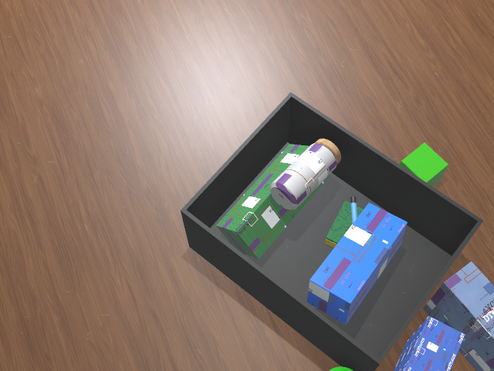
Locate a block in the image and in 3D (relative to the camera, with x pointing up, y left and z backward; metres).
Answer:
[425,165], at (0.039, -0.337, -1.294)

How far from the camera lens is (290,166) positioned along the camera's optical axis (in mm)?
1205

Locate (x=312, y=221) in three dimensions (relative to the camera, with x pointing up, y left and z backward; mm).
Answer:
(-69, -125, -1312)

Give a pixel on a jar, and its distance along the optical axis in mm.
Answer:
[305,174], 1187 mm

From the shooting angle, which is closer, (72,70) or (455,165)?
(455,165)

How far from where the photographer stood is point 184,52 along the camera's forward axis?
4.888 feet

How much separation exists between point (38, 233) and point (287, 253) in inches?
18.68

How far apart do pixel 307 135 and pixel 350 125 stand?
0.463ft

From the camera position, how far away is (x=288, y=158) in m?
1.285

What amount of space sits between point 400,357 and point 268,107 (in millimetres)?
563

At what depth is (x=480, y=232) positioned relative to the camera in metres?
1.301

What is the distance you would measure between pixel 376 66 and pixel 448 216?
1.399ft

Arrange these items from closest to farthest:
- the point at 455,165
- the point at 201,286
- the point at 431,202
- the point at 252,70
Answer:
the point at 431,202 < the point at 201,286 < the point at 455,165 < the point at 252,70

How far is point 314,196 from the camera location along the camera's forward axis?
1.334 m

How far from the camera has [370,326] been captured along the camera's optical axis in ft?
4.011

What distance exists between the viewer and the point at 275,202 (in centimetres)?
123.7

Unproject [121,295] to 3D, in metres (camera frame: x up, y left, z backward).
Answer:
(-0.201, 0.229, -1.255)

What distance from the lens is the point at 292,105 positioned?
1.258m

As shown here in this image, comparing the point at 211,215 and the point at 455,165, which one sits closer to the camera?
the point at 211,215
